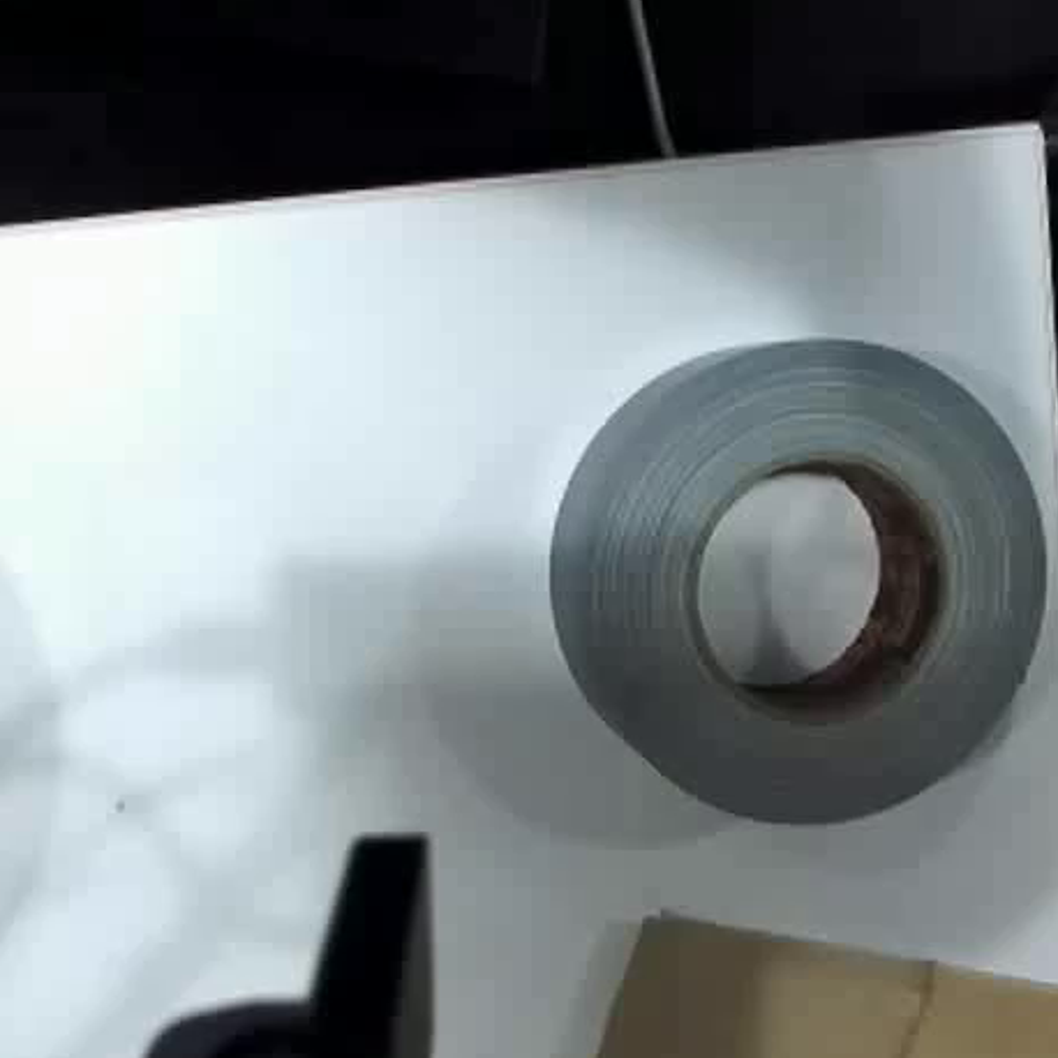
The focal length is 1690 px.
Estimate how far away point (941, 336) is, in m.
0.556
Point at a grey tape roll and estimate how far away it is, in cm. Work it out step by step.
Pixel: (811, 751)
Opposite edges: (552, 599), (1048, 566)
Apparent size = √((1048 - 552)² + (599 - 566)²) = 497 px
True size ≈ 15.9 cm
Distance from the camera = focal length × true size / apparent size = 1690 × 15.9 / 497 = 54.1 cm
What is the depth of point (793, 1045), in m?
0.592
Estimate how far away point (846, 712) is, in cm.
53.5
